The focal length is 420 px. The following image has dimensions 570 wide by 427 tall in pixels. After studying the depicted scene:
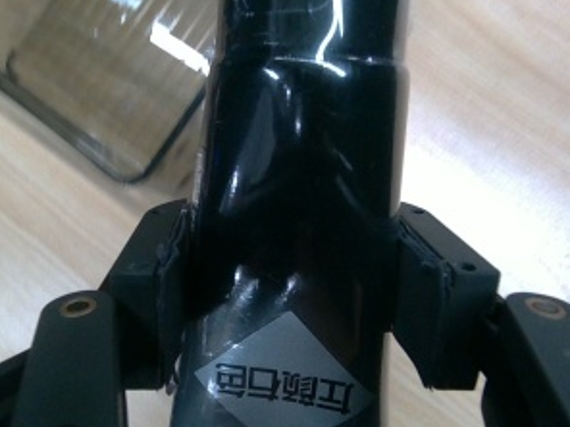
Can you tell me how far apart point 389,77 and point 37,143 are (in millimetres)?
226

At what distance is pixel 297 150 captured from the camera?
74mm

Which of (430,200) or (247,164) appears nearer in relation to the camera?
(247,164)

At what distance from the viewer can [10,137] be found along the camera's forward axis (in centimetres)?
23.3

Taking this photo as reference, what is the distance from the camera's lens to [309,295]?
76 mm

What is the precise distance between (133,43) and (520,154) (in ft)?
0.696

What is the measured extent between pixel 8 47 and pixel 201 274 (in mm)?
247

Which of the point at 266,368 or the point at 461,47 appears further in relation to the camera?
the point at 461,47

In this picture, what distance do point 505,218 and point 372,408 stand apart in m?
0.160

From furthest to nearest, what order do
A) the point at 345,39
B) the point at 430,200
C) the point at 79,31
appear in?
the point at 79,31
the point at 430,200
the point at 345,39

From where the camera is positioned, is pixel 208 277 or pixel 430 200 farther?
pixel 430 200

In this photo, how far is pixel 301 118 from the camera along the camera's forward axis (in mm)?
74

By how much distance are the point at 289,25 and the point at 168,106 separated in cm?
16.8

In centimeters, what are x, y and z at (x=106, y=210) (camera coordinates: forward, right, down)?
(22.5, -9.9, -0.2)

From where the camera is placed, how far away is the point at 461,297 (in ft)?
0.236

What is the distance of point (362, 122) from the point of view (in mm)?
75

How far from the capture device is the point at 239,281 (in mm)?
77

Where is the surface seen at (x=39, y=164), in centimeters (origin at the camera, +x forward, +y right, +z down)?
(23.0, -14.3, -2.8)

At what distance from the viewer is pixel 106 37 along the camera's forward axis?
9.17 inches

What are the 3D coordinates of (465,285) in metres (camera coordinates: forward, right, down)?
(0.071, 0.029, 0.012)

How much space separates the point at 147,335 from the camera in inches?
2.72

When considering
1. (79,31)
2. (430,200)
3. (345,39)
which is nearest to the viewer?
(345,39)

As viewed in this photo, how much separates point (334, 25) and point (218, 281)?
51 mm
